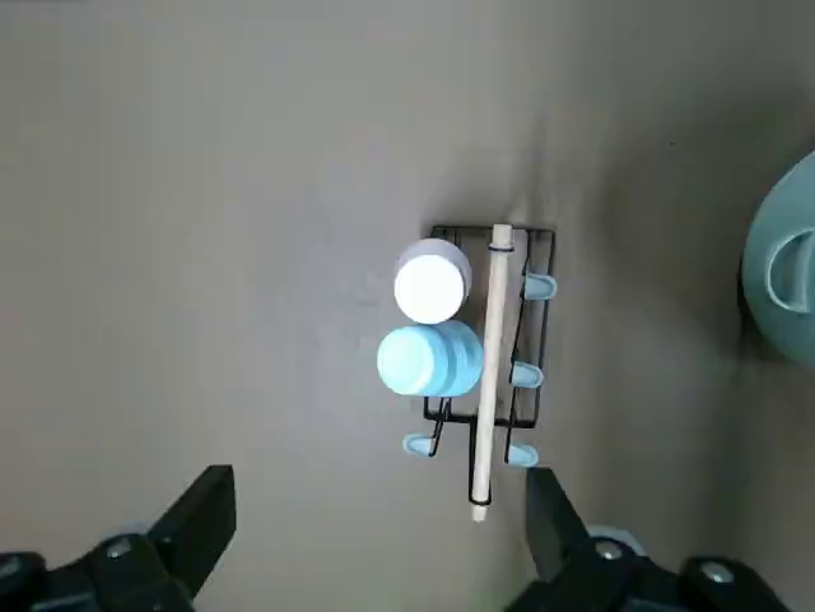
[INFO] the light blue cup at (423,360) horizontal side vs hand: right
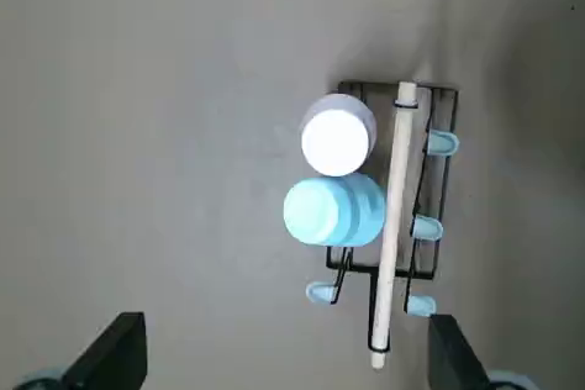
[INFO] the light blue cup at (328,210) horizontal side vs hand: right
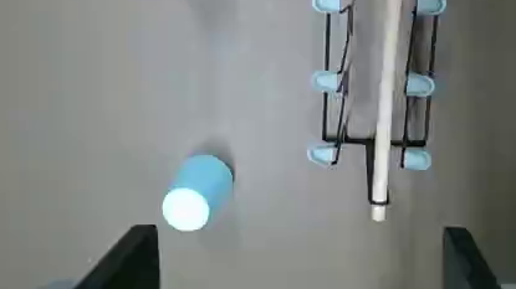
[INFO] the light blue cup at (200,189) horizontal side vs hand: left
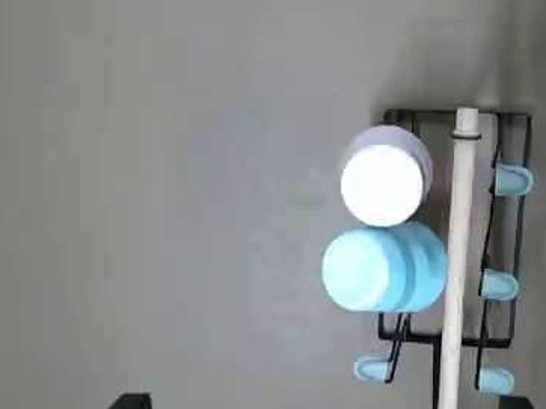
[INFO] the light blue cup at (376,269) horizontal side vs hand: right
